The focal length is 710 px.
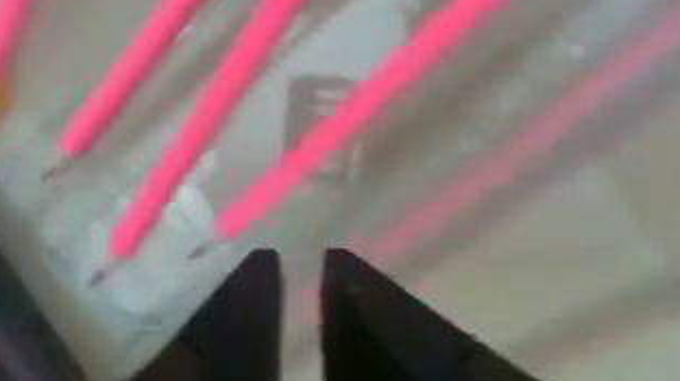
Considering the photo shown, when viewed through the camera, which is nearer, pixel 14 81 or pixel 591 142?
pixel 591 142

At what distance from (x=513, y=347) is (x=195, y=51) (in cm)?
11.9

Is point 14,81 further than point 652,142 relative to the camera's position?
Yes

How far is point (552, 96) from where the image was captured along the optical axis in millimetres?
184

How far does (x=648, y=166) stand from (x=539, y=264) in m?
0.036

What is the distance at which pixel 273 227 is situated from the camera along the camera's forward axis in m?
0.203

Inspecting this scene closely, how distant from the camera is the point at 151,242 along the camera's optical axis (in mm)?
209

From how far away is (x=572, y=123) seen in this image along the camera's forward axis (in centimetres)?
18.5

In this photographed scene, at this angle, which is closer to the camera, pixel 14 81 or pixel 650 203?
pixel 650 203

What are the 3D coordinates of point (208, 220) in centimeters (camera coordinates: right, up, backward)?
(-3.9, -0.9, -20.5)

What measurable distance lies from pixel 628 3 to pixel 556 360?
93mm

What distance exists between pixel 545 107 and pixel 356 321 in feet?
0.380

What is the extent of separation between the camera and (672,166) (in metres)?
0.184

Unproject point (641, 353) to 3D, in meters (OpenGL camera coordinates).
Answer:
(0.076, -0.042, -0.194)

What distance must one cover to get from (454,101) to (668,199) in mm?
56

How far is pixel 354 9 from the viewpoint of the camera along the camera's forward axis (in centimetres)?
18.6

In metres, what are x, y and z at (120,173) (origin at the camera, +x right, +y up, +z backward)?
(-0.066, 0.005, -0.206)

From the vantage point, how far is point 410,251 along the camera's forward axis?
0.198 metres

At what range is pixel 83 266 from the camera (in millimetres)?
214

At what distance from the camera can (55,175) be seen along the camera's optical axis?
0.690 ft

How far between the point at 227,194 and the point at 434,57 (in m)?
0.069
